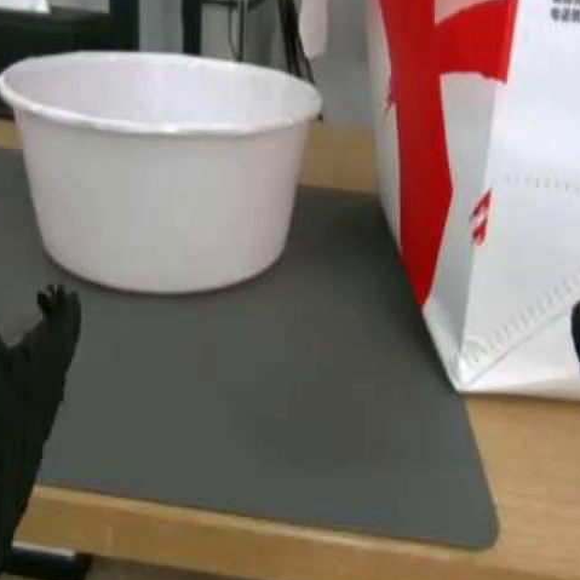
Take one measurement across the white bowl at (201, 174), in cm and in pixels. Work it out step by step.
Physical size ≈ 18.2 cm
Opposite edges: (27, 168), (297, 178)
Apparent size = sqrt((297 - 27)^2 + (178 - 168)^2) = 270 px
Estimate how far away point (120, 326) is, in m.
0.363
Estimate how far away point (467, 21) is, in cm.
30.1
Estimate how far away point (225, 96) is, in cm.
54.1
